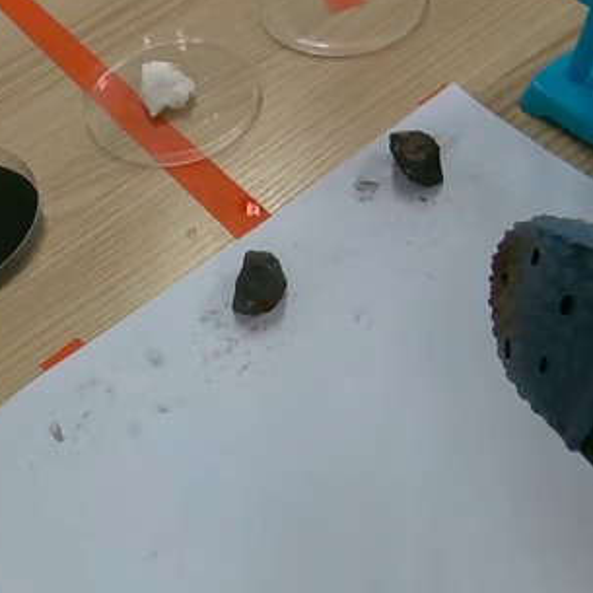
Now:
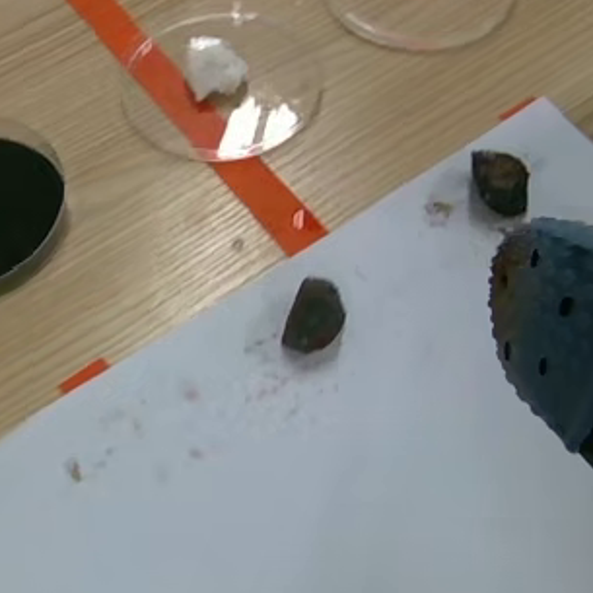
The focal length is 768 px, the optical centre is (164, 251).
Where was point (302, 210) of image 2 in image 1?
[248, 199]
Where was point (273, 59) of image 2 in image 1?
[218, 76]
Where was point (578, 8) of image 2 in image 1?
[484, 7]
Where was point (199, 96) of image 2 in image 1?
[153, 112]
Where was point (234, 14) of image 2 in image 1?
[180, 40]
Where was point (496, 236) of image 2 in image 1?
[419, 205]
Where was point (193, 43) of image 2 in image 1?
[145, 68]
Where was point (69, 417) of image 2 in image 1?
[51, 388]
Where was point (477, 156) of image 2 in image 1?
[394, 136]
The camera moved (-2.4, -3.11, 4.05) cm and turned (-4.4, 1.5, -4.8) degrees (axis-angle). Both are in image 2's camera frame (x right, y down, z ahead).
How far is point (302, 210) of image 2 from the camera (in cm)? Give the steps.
Match in image 1: (248, 199)
Lens distortion: small
Without the rotation = (248, 199) rotated by (4.4, -1.5, 4.8) degrees = (235, 146)
Parallax in x = 235 - 302 = -67 px
Pixels from centre = 235 - 164 = 71 px
Depth = (focal length * move right - pixels from centre * move ahead) / parallax = (768 * (-2.4) - 71 * 4.05) / (-67) = (-1843.2 - 287.55) / (-67) = -2130.75 / (-67) = 31.8 cm
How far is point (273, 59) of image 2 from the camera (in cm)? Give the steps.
Match in image 1: (218, 76)
Lens distortion: small
Without the rotation = (218, 76) rotated by (4.4, -1.5, 4.8) degrees = (216, 18)
Parallax in x = 216 - 273 = -57 px
Pixels from centre = 216 - 164 = 52 px
Depth = (focal length * move right - pixels from centre * move ahead) / parallax = (768 * (-2.4) - 52 * 4.05) / (-57) = (-1843.2 - 210.6) / (-57) = -2053.8 / (-57) = 36.0 cm
